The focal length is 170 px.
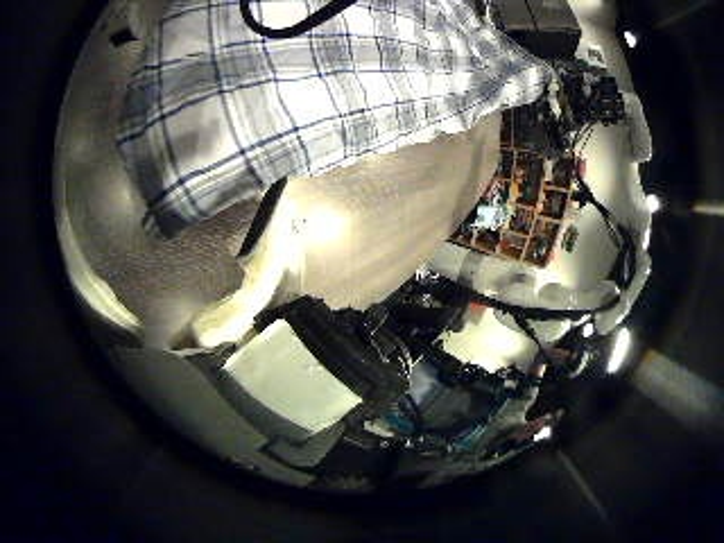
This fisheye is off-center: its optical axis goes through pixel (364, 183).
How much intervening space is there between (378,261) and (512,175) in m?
2.332

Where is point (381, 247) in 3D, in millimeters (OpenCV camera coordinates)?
(19, 76, 194)

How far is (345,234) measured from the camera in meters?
0.155

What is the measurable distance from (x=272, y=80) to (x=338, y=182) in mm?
90

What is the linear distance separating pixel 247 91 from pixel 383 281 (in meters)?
0.244

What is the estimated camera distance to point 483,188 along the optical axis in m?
0.510

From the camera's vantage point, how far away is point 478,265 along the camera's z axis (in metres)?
0.342

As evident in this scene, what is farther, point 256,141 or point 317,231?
point 317,231

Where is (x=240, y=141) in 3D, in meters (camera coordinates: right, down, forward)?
(-0.057, -0.019, 0.066)

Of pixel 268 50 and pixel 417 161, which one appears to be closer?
pixel 268 50

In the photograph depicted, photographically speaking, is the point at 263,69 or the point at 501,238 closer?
the point at 263,69

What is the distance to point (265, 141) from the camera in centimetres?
7.6

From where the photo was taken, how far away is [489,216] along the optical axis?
4.410ft

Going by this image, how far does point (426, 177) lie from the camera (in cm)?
23.4

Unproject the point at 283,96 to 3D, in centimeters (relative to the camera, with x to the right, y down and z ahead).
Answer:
(-4.2, -4.5, 7.8)

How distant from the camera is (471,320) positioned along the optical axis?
2.115 metres

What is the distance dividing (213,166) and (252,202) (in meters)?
0.044

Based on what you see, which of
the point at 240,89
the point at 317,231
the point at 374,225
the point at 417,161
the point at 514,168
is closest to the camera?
the point at 240,89

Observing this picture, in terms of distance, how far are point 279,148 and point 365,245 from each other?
13.4 cm

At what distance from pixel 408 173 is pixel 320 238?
0.126 m

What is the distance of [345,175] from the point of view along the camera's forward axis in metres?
0.145

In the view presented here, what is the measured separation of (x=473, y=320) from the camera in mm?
2084

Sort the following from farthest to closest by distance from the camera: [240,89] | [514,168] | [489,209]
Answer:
1. [514,168]
2. [489,209]
3. [240,89]
